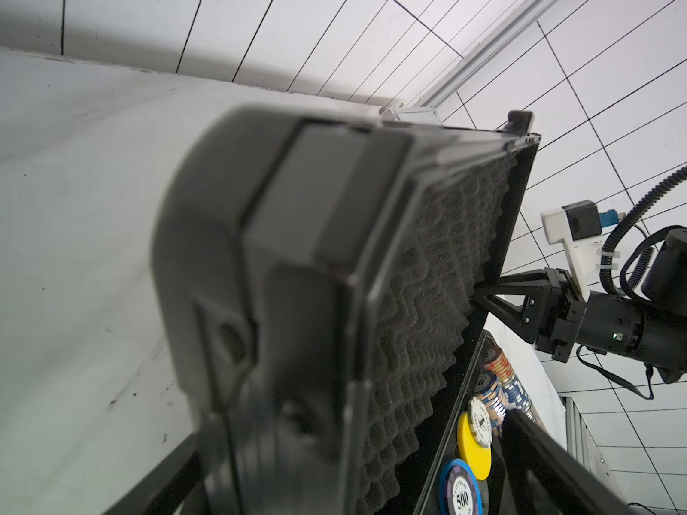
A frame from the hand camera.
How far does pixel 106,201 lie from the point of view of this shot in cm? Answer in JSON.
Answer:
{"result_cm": 18.7}
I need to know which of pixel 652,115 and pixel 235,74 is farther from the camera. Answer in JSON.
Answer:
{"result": "pixel 652,115"}
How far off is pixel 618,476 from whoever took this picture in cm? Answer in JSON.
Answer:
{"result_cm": 62.5}
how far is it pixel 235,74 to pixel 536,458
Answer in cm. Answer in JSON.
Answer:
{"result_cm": 37.6}
